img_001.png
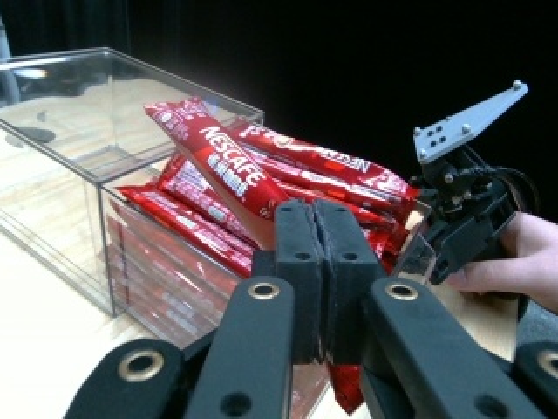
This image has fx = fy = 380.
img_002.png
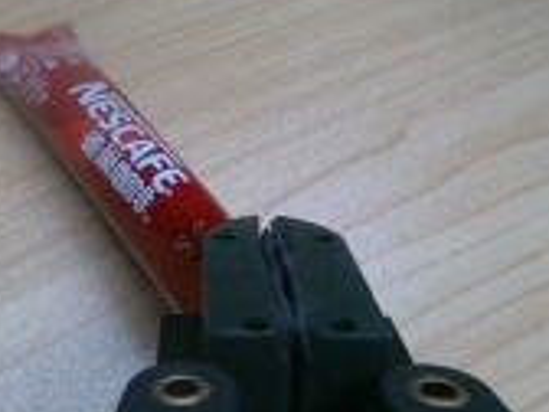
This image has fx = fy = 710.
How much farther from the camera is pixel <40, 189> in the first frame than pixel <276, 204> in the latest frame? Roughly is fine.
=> 7 centimetres
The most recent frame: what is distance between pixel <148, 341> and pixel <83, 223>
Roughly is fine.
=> Approximately 3 centimetres
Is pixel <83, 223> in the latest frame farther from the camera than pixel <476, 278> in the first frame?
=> No
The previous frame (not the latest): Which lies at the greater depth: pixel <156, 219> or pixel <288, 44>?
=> Pixel <288, 44>
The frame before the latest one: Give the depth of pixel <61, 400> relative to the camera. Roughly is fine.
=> Approximately 21 centimetres
